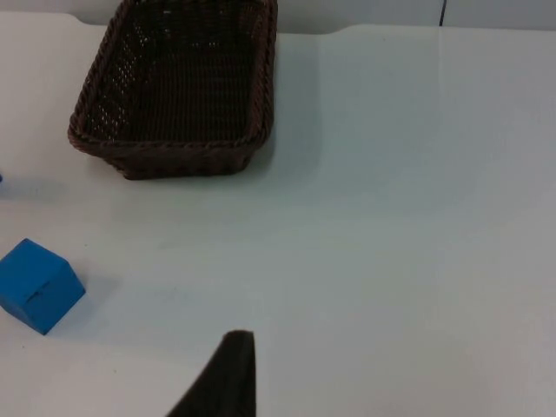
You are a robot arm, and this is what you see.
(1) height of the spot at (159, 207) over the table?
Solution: 0.000 m.
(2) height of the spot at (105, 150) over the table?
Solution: 0.058 m.
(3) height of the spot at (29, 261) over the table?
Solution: 0.053 m.
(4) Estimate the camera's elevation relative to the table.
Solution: 0.390 m.
